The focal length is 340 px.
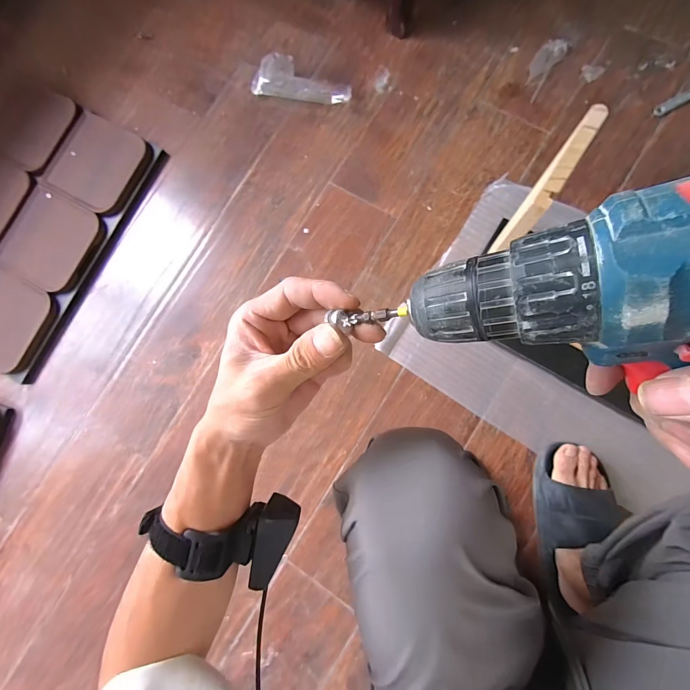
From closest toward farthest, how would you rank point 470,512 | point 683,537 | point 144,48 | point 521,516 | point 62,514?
point 470,512, point 683,537, point 521,516, point 62,514, point 144,48

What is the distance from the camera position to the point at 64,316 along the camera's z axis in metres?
0.709

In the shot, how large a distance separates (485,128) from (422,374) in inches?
19.52

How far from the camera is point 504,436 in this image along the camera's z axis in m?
0.596

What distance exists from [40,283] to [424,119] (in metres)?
0.835

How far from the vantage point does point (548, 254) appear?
125 mm

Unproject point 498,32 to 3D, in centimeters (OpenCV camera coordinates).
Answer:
(31.0, -62.8, 68.2)

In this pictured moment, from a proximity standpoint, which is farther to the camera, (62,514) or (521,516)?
(62,514)

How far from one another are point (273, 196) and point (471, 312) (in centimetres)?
65.9

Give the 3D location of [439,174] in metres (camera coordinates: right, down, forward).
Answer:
(0.185, -0.335, 0.663)

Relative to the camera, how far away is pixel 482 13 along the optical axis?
0.690m

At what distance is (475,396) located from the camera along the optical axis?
24.12 inches

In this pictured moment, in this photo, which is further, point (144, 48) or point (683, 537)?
point (144, 48)

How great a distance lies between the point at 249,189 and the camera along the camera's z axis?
0.705 m

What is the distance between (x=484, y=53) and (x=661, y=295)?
2.709 feet

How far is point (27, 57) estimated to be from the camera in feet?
2.591

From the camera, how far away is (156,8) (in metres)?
0.757

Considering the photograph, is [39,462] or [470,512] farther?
[39,462]

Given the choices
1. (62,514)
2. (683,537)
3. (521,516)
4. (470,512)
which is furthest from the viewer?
(62,514)

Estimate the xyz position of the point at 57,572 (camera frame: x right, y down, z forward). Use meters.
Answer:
(-0.553, 0.437, 0.651)

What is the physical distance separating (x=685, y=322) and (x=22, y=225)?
1.024 meters

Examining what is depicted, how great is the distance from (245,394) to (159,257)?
0.638 metres

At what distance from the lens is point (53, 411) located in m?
0.705
